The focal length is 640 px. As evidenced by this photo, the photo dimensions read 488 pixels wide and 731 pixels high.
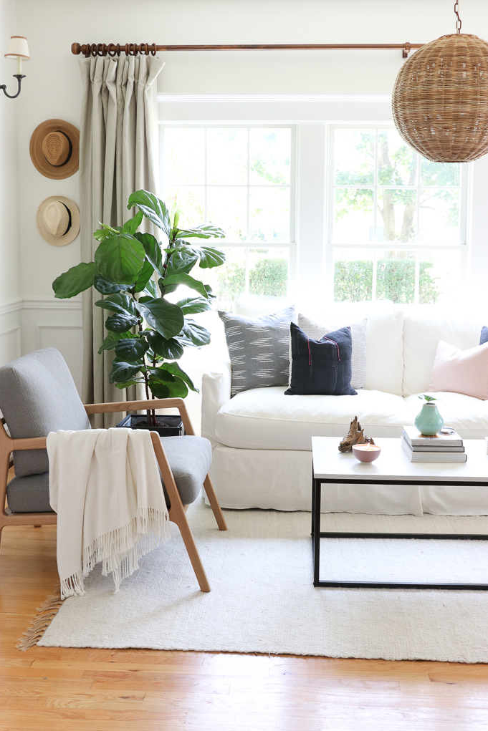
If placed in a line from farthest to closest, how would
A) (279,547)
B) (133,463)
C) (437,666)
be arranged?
(279,547)
(133,463)
(437,666)

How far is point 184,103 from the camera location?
4110 millimetres

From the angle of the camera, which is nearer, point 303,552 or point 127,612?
point 127,612

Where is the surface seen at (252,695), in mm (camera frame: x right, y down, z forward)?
(25, 962, 1865)

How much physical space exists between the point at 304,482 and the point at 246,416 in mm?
436

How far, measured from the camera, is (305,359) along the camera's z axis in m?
3.40

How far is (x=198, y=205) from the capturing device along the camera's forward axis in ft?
14.0

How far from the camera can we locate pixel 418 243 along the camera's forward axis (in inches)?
166

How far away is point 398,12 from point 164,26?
56.9 inches

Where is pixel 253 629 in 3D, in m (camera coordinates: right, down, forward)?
(0.03, 0.90, 2.18)

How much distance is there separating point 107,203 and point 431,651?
3061mm

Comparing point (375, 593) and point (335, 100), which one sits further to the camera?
point (335, 100)

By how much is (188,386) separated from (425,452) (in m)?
1.47

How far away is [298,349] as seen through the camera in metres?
3.42

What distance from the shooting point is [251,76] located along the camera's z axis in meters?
4.01

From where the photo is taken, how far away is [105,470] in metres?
2.37

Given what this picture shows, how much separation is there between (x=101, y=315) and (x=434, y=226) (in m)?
2.24

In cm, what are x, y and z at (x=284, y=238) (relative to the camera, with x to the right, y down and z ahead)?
(27, -86, 430)

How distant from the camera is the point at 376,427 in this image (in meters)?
3.13

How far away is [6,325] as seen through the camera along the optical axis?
4020mm

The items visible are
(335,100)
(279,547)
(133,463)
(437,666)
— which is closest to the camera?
(437,666)

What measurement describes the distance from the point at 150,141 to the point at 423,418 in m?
2.44

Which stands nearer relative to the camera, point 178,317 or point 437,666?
point 437,666
